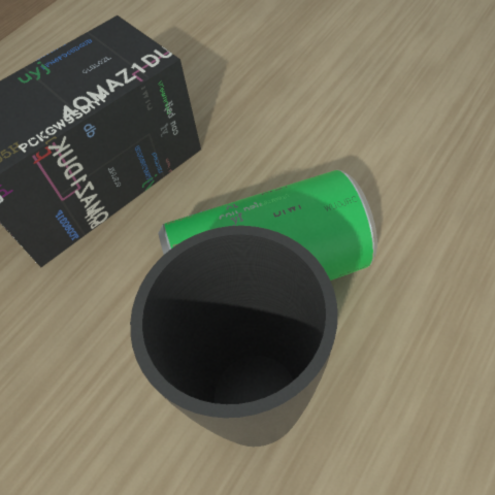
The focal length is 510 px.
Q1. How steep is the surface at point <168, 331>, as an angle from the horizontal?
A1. 86°

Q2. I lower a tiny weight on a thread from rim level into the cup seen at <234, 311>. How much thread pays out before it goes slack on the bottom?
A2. 12.0 centimetres

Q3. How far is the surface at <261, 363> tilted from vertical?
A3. 90°

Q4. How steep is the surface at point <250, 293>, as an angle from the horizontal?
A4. 85°

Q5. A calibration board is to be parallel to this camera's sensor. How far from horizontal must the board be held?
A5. 31°

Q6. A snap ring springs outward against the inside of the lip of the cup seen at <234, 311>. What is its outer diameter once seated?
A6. 7.0 centimetres

